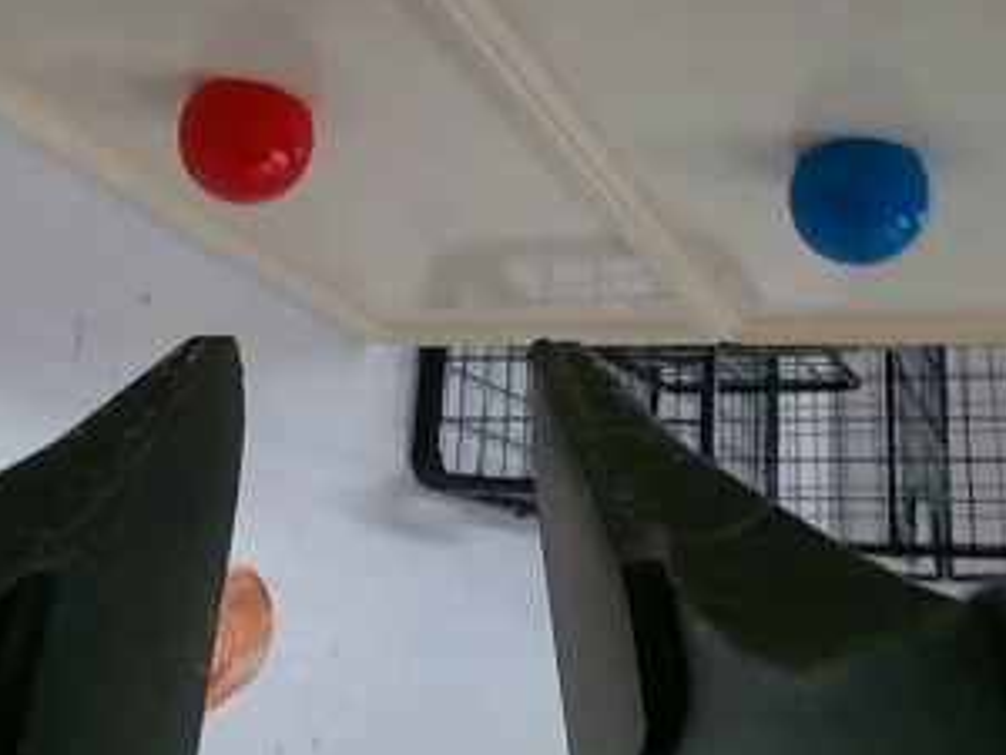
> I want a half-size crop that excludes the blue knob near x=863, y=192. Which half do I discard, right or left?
Right
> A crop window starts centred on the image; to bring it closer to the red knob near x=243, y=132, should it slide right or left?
Left
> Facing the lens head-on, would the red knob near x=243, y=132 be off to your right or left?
Right
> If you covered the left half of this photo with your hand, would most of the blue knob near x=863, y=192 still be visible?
Yes
